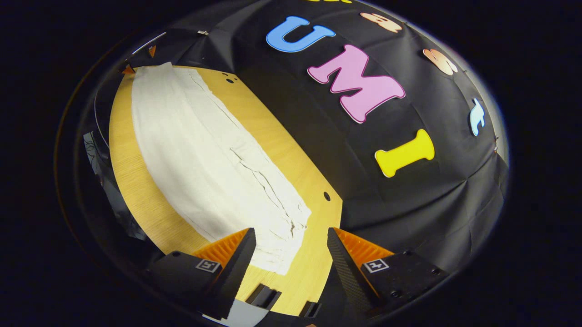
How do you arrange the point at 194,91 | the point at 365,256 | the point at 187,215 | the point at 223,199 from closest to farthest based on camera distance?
the point at 365,256 < the point at 187,215 < the point at 223,199 < the point at 194,91

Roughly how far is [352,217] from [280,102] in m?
0.88

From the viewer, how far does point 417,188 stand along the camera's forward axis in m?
0.55

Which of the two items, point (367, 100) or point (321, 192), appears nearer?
point (367, 100)

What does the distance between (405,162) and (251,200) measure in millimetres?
678

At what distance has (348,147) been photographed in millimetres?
678

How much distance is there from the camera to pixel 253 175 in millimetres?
405

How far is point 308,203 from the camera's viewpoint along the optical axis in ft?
1.75

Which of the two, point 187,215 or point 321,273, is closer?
point 187,215

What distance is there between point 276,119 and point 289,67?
357mm

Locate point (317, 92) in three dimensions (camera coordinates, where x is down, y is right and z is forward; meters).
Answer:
(-0.409, 0.122, 0.618)

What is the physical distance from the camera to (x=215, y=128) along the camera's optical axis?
0.39 metres

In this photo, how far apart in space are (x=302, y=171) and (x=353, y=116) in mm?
377

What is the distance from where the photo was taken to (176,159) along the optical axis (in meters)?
0.24

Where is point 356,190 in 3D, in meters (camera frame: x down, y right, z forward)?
(0.147, 0.364, 0.763)

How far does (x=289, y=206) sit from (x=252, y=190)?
0.456 ft

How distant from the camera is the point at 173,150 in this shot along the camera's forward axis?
0.24 metres

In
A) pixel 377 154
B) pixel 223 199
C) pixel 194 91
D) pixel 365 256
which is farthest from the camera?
pixel 377 154

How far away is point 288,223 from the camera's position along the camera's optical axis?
381 millimetres

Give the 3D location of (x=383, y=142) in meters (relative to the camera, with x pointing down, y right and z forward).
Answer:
(-0.127, 0.421, 0.570)

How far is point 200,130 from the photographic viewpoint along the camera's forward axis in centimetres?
33.1

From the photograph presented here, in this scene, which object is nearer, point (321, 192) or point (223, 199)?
point (223, 199)

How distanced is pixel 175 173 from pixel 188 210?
86 millimetres
